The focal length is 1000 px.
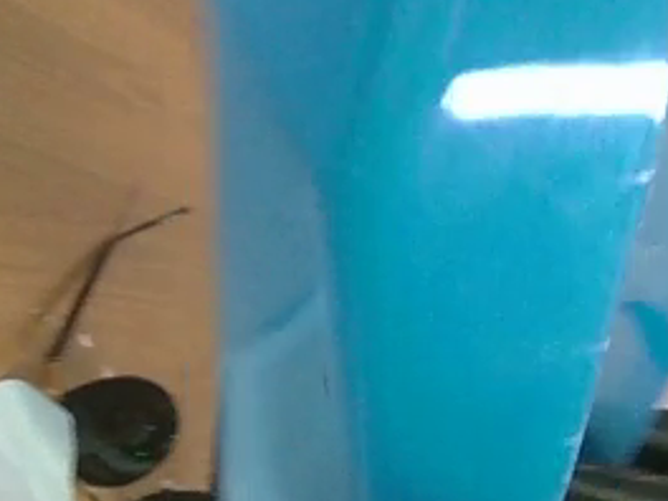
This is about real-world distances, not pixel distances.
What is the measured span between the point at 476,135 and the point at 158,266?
42.5 centimetres

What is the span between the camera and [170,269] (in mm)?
508

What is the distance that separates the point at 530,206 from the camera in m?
0.09

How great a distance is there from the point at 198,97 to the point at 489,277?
50.9cm

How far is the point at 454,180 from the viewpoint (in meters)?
0.08

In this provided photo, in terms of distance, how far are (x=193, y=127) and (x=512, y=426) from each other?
0.49 m

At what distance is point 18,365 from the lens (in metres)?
0.37

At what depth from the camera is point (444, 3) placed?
0.265ft

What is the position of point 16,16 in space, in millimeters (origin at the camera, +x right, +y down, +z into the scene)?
(-133, -99, 406)

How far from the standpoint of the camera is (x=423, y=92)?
0.08m

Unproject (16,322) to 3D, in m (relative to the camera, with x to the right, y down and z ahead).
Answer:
(-0.123, 0.028, 0.373)

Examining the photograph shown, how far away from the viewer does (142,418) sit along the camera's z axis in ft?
1.24

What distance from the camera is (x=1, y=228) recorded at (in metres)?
0.37

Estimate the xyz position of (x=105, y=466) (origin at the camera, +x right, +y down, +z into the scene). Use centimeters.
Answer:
(-9.1, 8.7, 38.6)

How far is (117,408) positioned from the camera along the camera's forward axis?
1.214 ft
